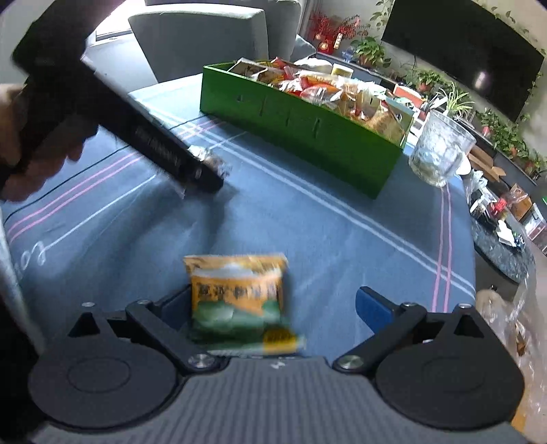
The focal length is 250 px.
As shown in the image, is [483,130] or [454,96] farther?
[483,130]

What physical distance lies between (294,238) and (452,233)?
0.707 feet

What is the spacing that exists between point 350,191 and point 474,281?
0.586 ft

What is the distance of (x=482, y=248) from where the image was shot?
0.59 metres

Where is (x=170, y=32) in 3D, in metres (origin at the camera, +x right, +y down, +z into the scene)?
(-0.334, -0.614, 0.577)

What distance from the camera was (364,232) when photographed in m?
0.23

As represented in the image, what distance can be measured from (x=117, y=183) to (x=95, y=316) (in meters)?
0.17

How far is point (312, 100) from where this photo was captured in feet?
0.80

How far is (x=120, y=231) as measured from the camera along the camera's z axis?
0.557ft

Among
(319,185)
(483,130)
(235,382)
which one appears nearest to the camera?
(235,382)

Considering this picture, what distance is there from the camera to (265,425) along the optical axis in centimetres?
3.6

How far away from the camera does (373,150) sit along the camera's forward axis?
0.24 m

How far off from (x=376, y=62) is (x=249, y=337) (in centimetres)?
254.5

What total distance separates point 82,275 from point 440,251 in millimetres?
328

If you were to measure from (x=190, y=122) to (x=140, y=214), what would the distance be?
0.569ft

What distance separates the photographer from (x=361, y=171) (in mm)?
258

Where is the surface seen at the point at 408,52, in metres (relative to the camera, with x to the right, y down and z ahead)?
(1.260, -1.668, 1.758)

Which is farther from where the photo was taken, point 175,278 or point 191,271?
point 175,278

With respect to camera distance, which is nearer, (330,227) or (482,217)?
(330,227)

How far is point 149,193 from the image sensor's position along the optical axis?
0.663 feet

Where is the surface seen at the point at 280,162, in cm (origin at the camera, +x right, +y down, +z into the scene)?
(0.4, -7.0, 27.5)

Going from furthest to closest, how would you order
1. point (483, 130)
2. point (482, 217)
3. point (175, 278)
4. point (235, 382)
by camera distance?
point (483, 130)
point (482, 217)
point (175, 278)
point (235, 382)

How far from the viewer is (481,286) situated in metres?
0.62
